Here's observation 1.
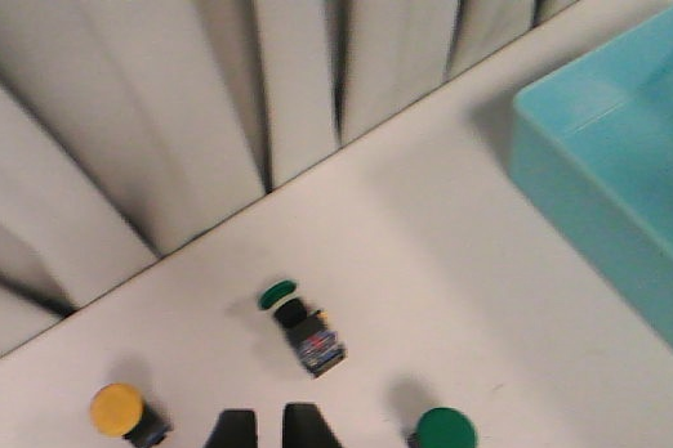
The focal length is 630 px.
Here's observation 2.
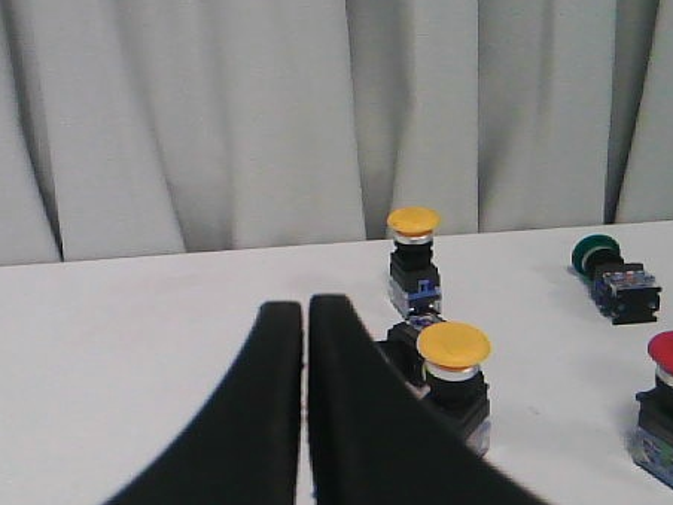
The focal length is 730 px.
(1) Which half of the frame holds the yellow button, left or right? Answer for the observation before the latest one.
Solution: left
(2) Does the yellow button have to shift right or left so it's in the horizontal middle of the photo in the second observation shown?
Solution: left
